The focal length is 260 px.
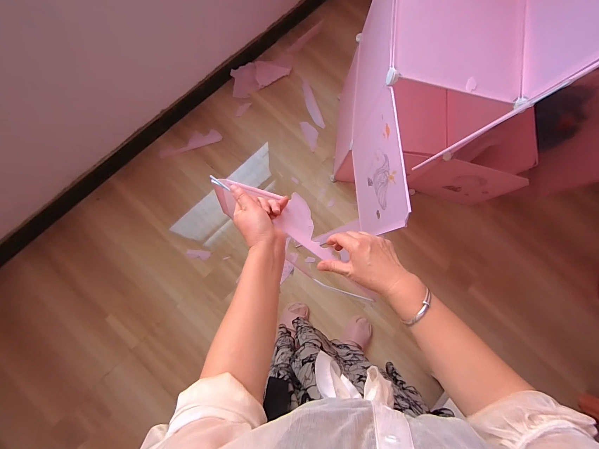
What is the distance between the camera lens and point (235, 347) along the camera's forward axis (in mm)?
298

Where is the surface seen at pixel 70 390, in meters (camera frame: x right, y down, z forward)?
(-0.931, 0.675, 1.058)

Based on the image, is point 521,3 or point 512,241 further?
point 512,241

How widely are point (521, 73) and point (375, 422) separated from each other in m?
0.90

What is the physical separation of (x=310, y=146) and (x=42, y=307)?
1.37 meters

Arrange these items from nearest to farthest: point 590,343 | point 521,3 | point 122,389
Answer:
point 521,3 → point 122,389 → point 590,343

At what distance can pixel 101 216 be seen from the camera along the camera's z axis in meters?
1.14

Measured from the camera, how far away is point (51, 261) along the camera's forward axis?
110.0cm

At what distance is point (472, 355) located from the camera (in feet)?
0.94

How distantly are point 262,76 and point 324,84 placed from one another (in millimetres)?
338

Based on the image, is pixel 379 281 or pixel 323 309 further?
pixel 323 309

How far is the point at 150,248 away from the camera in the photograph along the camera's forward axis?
45.04 inches

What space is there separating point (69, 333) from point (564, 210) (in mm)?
2433

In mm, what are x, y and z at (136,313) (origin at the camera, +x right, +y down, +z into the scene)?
(-698, 381, 1114)

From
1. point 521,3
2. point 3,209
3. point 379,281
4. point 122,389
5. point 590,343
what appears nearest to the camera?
point 379,281

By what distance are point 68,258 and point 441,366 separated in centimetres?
140.9

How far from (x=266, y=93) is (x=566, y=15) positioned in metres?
1.13

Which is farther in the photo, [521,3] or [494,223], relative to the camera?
[494,223]

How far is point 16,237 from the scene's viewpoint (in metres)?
1.01

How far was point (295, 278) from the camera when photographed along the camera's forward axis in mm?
1192

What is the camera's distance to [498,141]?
1151mm

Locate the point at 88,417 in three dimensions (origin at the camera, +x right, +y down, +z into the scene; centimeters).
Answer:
(-84.4, 77.3, 103.8)

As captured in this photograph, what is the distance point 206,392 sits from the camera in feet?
0.88
